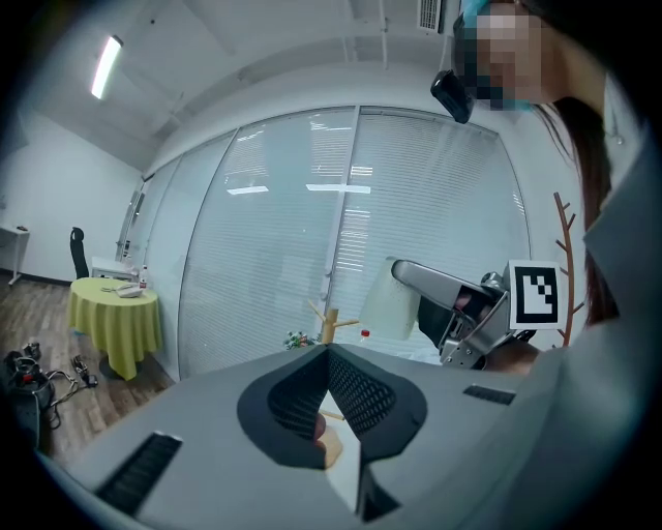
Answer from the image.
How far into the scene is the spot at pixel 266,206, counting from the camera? The camera is 81.0 cm from the spot at pixel 266,206.
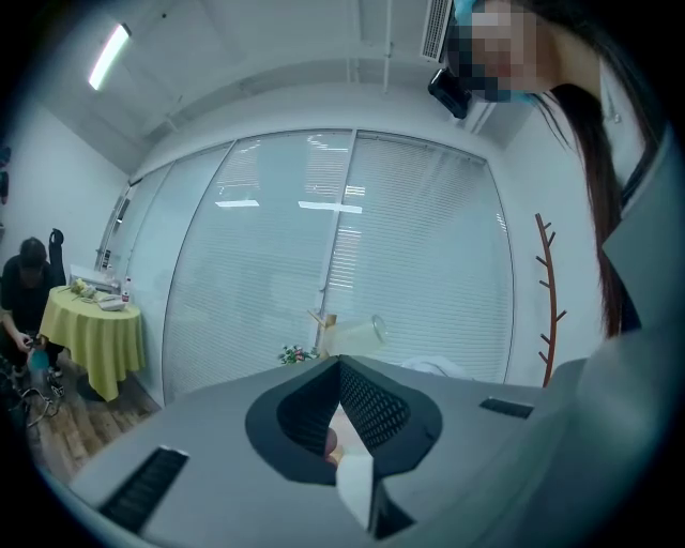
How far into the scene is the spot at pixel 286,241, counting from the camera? The camera is 79.9 cm from the spot at pixel 286,241.
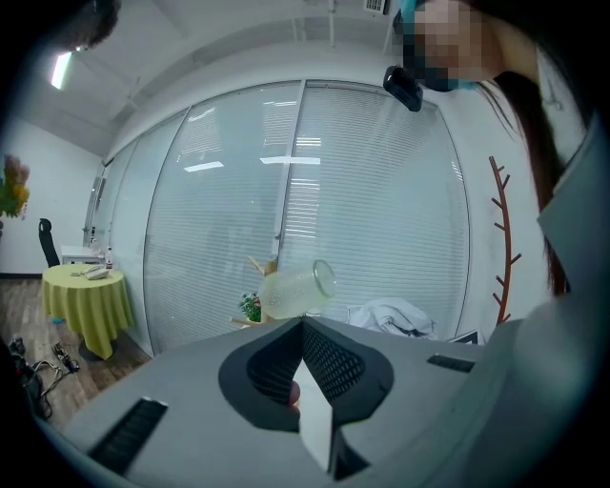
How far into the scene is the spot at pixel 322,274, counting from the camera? The camera is 17.4 cm from the spot at pixel 322,274.
